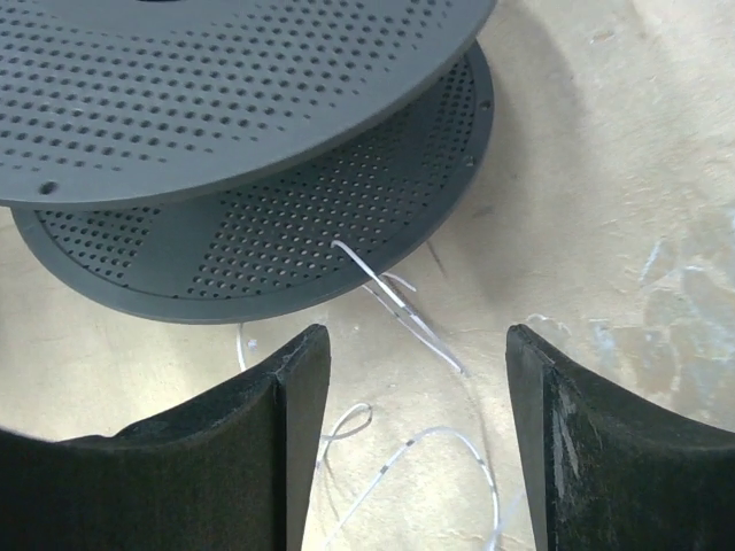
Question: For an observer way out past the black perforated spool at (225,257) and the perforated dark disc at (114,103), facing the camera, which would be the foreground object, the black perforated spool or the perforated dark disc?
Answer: the black perforated spool

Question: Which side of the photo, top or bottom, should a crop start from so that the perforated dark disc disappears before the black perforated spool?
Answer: top

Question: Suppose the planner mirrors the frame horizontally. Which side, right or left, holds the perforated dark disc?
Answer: right

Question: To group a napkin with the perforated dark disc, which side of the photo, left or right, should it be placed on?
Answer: left

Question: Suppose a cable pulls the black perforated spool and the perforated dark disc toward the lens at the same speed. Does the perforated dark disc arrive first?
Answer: yes

